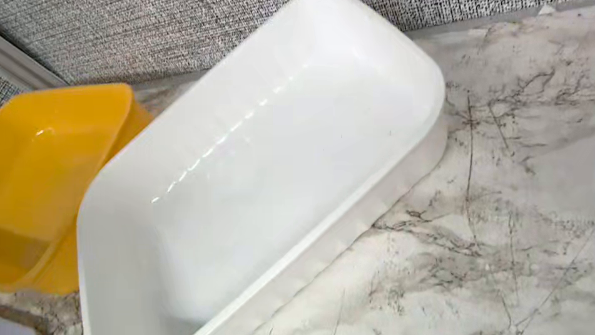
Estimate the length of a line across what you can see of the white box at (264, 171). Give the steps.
True span ≈ 35.2 cm
Edge pixels: (83, 334), (411, 40)
Span in the image = √((411 - 83)² + (334 - 40)²) = 440 px
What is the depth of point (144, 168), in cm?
46.7
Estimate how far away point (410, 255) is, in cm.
33.9
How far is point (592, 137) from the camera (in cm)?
32.2
